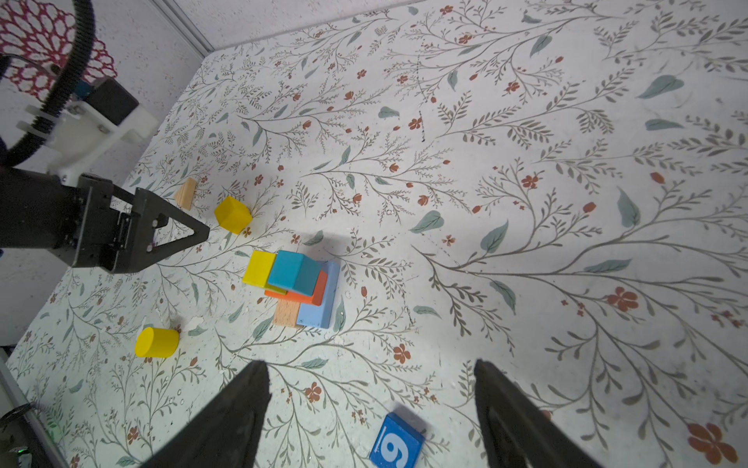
Say right or left: which way should the yellow brick located at x=232, y=213 move to be centred horizontally in this photo?

right

Where the blue cube located at x=396, y=451 currently is, that's where the yellow brick located at x=232, y=213 should go; what's the move in the camera's left/right, up/down and forward/back directions? Use inches. Positive means right and down and forward.

[7.6, 6.4, -5.9]

If the gripper picked up the light blue block located at x=294, y=272, would it bring it closer to the camera or farther from the camera to place it at the yellow brick located at x=232, y=213?

farther

Do you think the light blue block located at x=294, y=272 is narrow enough for the gripper fingers if they open to 0.96 inches?

no

